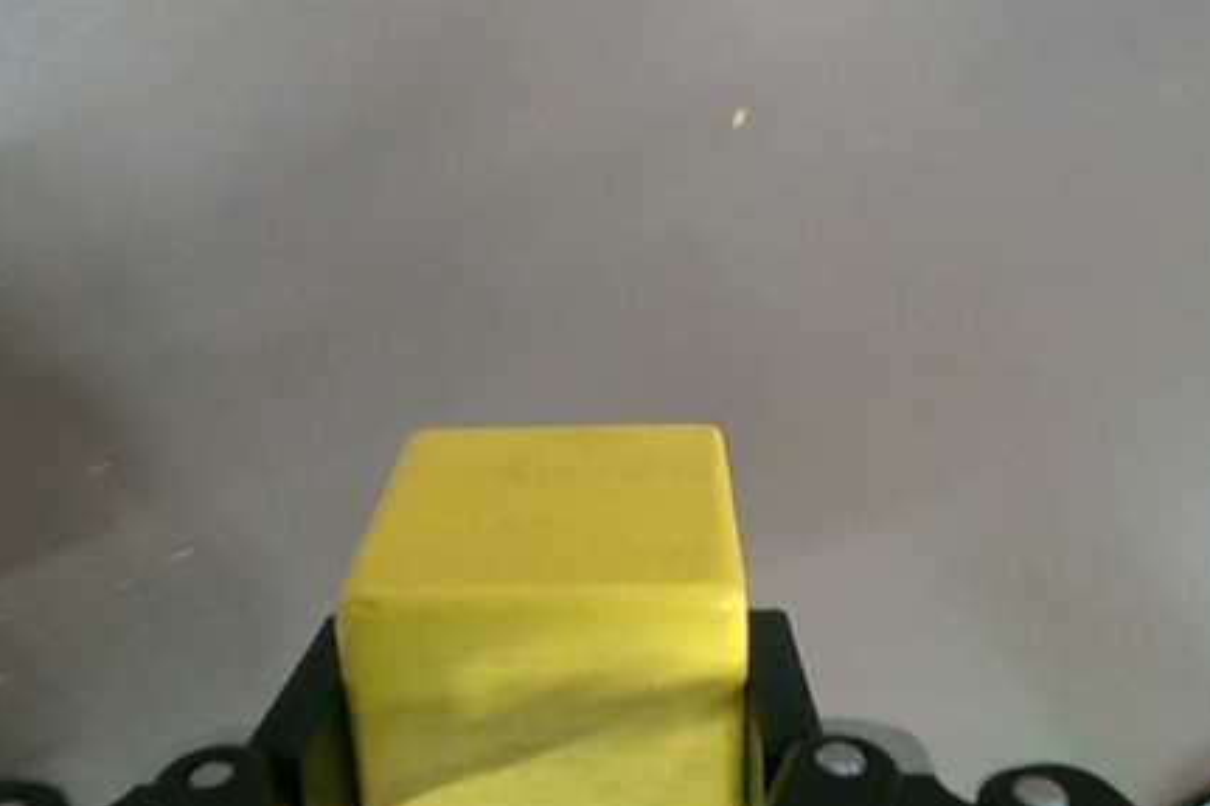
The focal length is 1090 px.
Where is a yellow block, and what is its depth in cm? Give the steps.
Pixel: (543, 602)
Edge pixels: (344, 671), (745, 666)
Size in the image = √((745 − 344)² + (671 − 666)²) = 401 px
Physical size ≈ 5.0 cm
Depth = focal length × physical size ÷ size in the image = 1090 × 5.0 ÷ 401 = 13.6 cm
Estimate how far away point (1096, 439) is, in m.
0.487
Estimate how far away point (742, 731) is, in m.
0.133
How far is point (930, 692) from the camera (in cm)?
54.0
